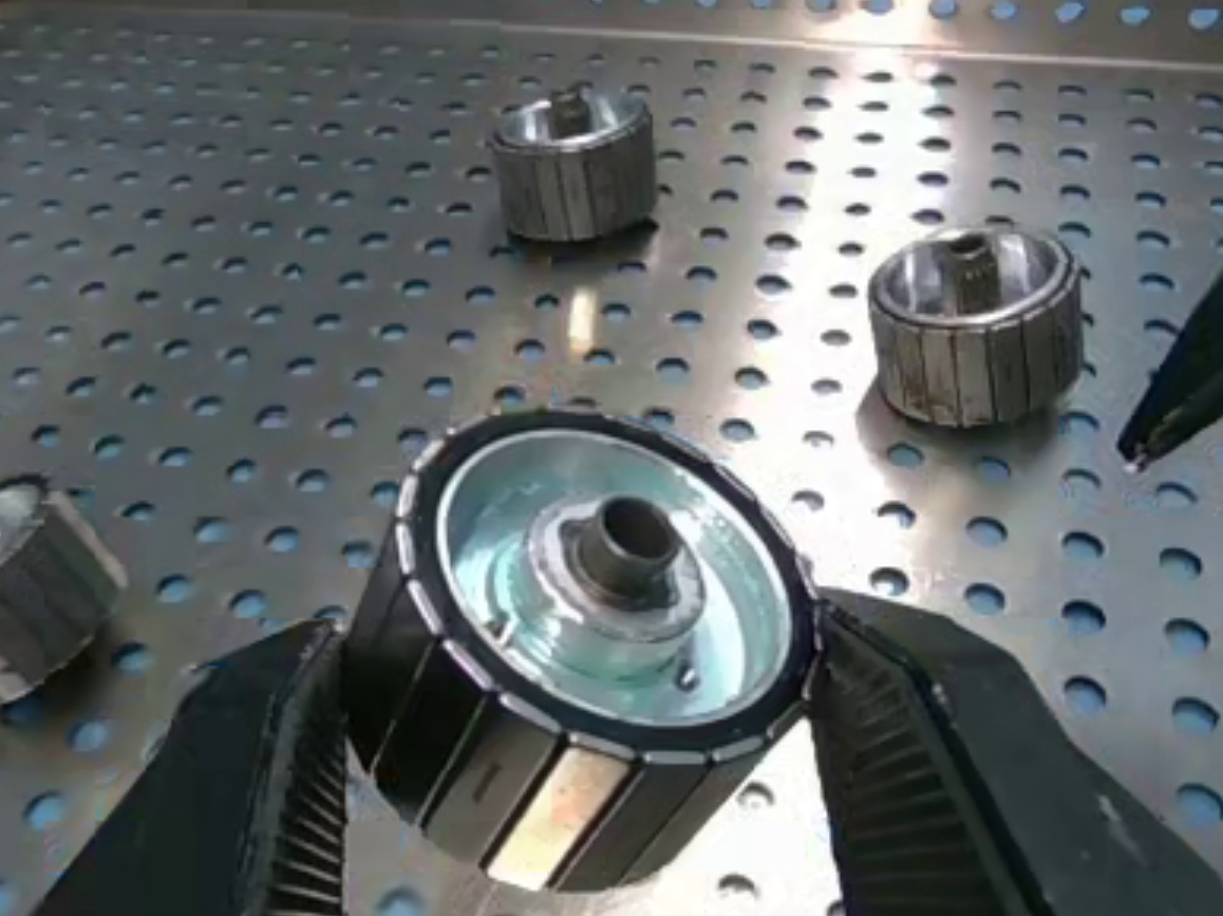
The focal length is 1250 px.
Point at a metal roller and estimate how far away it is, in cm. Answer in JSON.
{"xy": [974, 305], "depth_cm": 22.6}
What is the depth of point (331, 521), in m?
0.23
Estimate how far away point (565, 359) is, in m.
0.25
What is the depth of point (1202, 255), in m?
0.25
